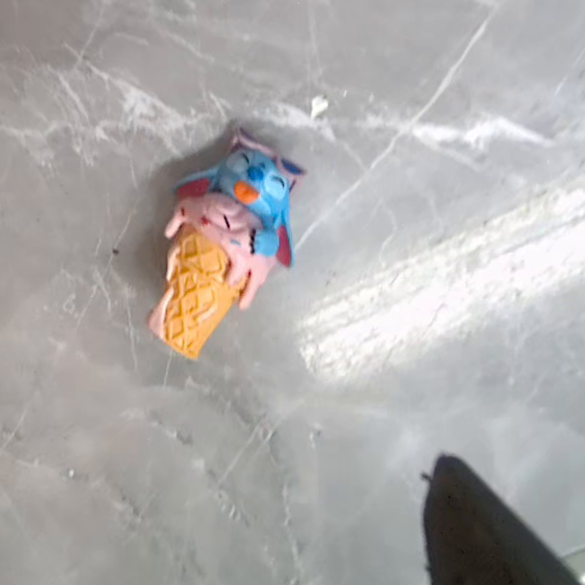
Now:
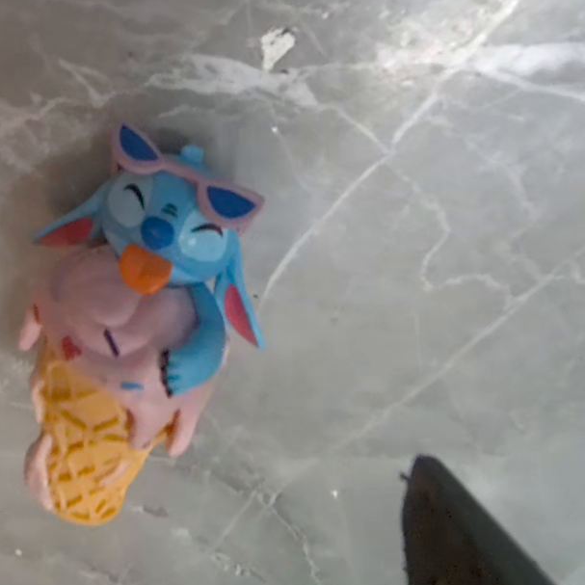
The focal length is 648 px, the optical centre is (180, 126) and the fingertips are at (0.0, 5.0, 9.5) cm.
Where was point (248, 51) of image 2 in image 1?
[305, 105]
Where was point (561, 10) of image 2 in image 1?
[452, 110]
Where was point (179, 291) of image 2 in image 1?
[257, 220]
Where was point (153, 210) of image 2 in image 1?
[253, 163]
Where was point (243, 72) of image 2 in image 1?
[300, 116]
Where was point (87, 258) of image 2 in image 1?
[209, 195]
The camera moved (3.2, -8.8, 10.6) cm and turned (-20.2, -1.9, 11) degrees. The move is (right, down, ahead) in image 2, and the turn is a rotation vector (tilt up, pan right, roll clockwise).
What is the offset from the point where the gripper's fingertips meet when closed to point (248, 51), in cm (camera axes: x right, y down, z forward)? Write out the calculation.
Match in image 1: (305, 105)
Lens distortion: small
Corrected for the turn = (305, 105) rotated by (20.2, 1.9, -11) degrees = (309, -165)
Parallax in y = -165 - 51 = -216 px
Pixels from centre = -165 - 126 = -291 px
Depth = (focal length * move down - pixels from centre * move ahead) / parallax = (648 * (-8.8) - (-291) * 10.6) / (-216) = (-5702.4 - (-3084.6)) / (-216) = -2617.8 / (-216) = 12.1 cm
Right of the camera = (x - centre x) * depth / focal length = (248 - 180) * 12.1 / 648 = 1.3 cm
Down from the camera = (y - centre y) * depth / focal length = (51 - 126) * 12.1 / 648 = -1.4 cm
Offset = (right, down, depth) - fingertips = (1.3, -1.4, 12.1) - (0.0, 5.0, 9.5) = (1.3, -6.4, 2.6) cm
Between the fingers? no
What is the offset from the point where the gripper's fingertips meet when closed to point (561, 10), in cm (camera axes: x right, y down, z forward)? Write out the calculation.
Match in image 1: (452, 110)
Lens distortion: small
Corrected for the turn = (452, 110) rotated by (20.2, 1.9, -11) degrees = (472, -194)
Parallax in y = -194 - 10 = -204 px
Pixels from centre = -194 - 126 = -320 px
Depth = (focal length * move down - pixels from centre * move ahead) / parallax = (648 * (-8.8) - (-320) * 10.6) / (-204) = (-5702.4 - (-3392)) / (-204) = -2310.4 / (-204) = 11.3 cm
Right of the camera = (x - centre x) * depth / focal length = (561 - 180) * 11.3 / 648 = 6.6 cm
Down from the camera = (y - centre y) * depth / focal length = (10 - 126) * 11.3 / 648 = -2.0 cm
Offset = (right, down, depth) - fingertips = (6.6, -2.0, 11.3) - (0.0, 5.0, 9.5) = (6.6, -7.0, 1.8) cm
Between the fingers? no
